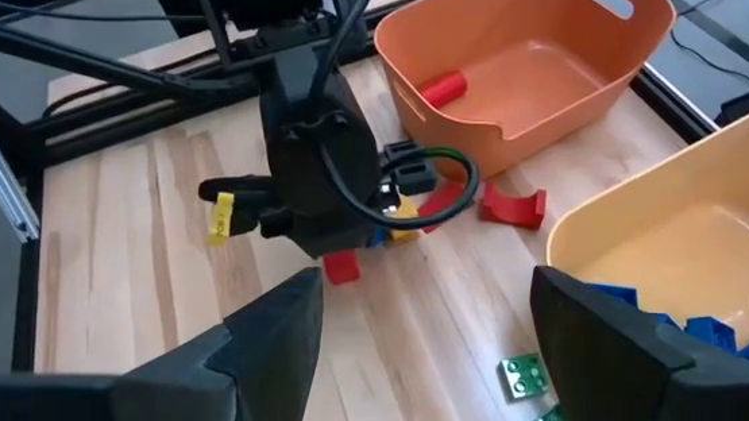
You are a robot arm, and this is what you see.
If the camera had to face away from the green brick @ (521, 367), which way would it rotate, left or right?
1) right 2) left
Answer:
2) left
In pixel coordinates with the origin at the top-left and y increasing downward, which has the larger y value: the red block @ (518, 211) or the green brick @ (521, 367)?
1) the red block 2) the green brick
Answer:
2) the green brick
